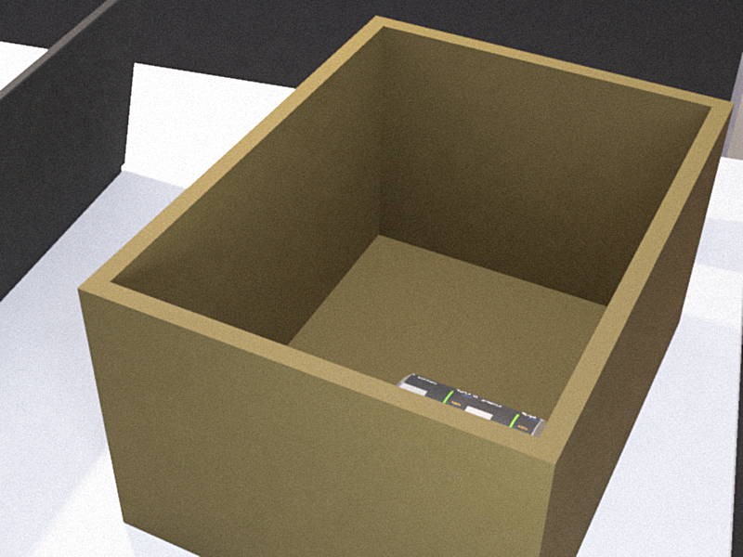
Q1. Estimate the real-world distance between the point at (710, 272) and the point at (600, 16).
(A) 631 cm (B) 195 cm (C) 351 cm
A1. B

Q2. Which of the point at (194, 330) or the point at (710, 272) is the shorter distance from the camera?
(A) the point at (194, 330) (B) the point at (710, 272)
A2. A

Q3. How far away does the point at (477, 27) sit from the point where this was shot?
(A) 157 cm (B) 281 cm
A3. B

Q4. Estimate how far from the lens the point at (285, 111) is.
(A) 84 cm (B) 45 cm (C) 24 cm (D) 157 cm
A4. A

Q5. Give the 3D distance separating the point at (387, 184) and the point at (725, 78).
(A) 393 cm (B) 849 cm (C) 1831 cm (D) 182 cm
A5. D

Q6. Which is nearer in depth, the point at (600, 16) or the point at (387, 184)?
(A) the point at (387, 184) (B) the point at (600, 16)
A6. A

